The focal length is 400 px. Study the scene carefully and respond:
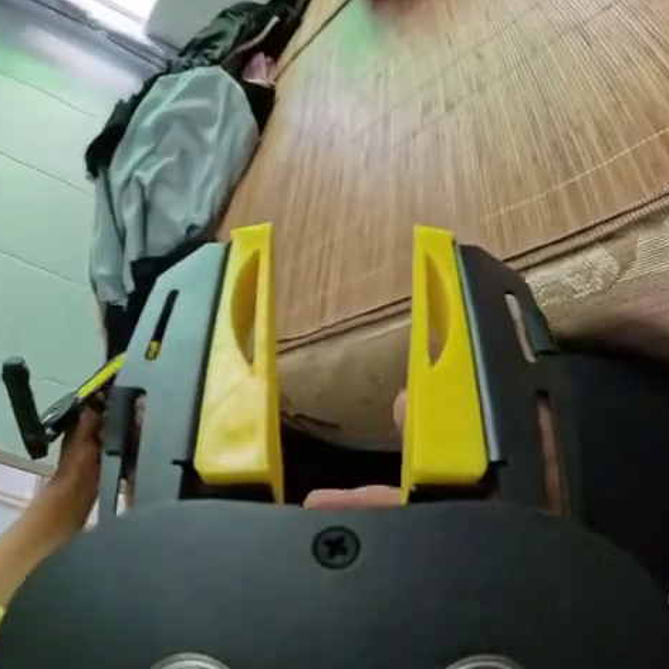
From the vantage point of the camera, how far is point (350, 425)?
410 millimetres

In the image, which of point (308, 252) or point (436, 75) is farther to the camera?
point (308, 252)

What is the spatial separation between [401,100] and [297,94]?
386mm

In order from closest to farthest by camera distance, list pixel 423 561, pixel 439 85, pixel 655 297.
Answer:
pixel 423 561, pixel 655 297, pixel 439 85

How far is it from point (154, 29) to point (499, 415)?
10.024 ft

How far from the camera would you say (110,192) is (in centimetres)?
91.4

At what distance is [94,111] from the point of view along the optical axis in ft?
6.81

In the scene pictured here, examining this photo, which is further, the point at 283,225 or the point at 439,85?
the point at 283,225

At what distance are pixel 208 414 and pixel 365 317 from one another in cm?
26.1

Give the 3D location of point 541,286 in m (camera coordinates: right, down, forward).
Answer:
(0.118, -0.024, 0.207)

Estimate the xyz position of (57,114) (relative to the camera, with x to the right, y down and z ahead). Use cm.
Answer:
(-182.4, -130.4, 191.5)

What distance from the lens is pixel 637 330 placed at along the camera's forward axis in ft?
0.58

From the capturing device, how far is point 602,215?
7.06 inches

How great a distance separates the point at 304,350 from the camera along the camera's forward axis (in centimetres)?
39.3

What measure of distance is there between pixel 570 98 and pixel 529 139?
0.04m

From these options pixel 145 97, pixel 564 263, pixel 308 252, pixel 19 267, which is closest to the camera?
pixel 564 263

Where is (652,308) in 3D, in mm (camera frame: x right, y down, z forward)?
(163, -5, 165)

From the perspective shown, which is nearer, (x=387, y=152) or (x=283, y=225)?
(x=387, y=152)

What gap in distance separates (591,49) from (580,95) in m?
0.04

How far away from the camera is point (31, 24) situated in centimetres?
173.8

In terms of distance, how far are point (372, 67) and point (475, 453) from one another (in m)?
0.55

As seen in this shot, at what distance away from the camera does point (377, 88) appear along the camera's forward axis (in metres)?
0.43

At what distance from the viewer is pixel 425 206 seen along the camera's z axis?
30.2 cm
